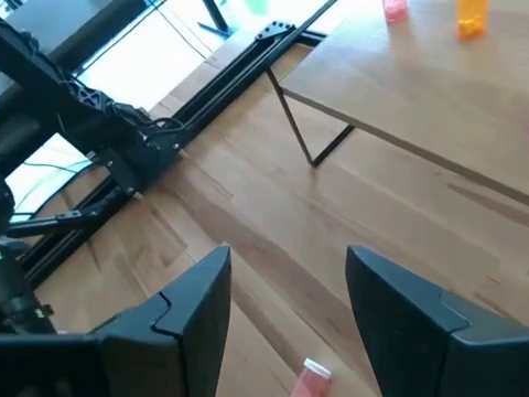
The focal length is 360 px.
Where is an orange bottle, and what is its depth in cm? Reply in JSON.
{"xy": [475, 18], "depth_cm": 30.6}
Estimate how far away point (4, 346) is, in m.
0.035
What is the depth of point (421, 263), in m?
0.374
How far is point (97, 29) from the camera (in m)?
0.814
